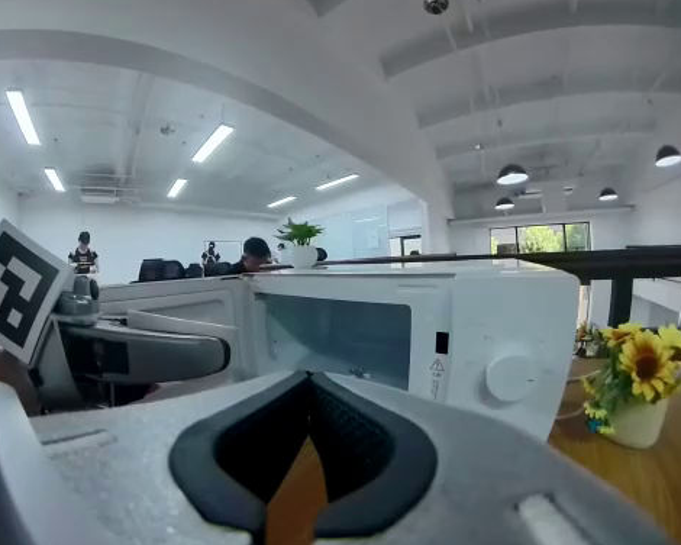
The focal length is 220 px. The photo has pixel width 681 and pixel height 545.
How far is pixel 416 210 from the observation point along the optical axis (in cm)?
470.6

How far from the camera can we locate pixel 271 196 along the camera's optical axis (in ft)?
17.681

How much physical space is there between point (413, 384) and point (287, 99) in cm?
174.4

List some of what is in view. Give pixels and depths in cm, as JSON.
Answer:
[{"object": "open microwave", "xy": [435, 334], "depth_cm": 21.0}]

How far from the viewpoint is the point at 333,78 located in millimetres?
1655

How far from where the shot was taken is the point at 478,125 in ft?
10.563

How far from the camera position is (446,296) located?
0.657 ft

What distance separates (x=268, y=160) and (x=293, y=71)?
3.169 m

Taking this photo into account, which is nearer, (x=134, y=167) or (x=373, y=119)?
(x=373, y=119)

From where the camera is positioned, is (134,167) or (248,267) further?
(134,167)

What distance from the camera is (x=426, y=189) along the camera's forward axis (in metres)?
3.667

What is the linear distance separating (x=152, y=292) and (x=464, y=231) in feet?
20.074

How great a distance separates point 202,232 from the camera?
4957 millimetres

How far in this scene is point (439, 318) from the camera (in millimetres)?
206

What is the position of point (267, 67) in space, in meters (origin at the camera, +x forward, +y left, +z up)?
(1.098, 0.458, 1.394)

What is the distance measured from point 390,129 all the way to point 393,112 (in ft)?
1.365

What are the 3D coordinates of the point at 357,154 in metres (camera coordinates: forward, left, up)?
(2.195, -0.198, 1.267)

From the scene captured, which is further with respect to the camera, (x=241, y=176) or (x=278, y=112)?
(x=241, y=176)
